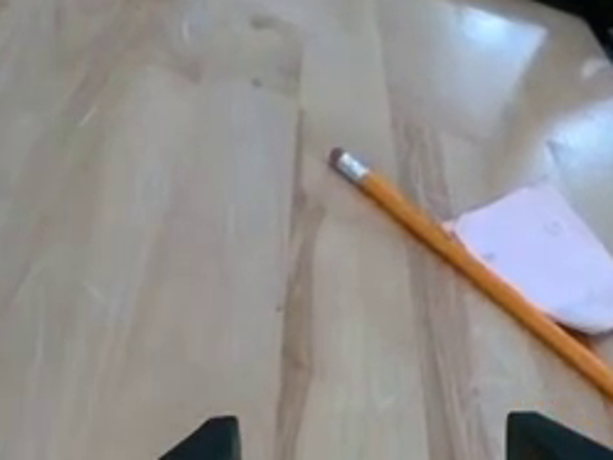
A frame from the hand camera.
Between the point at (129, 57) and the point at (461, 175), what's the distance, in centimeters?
15.8 cm

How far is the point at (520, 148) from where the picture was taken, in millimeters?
417 mm

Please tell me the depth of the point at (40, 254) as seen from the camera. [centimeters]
24.3 cm

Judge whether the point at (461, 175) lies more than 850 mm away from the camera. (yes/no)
No

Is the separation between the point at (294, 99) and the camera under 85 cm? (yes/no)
Yes

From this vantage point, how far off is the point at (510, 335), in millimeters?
287 mm

